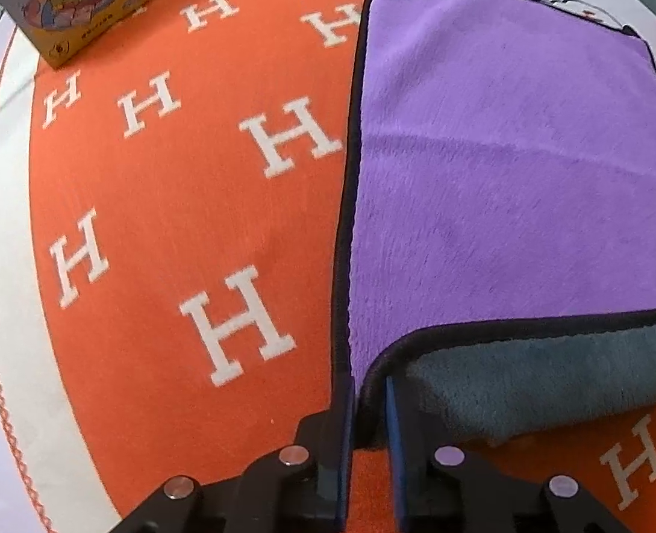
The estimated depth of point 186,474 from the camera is 0.154 m.
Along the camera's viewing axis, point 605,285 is 0.160 m out.
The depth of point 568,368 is 0.116 m.
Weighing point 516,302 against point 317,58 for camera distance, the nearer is point 516,302.
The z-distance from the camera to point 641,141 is 0.186 m.
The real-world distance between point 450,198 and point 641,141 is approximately 0.173 m.
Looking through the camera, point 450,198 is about 0.179 m away.
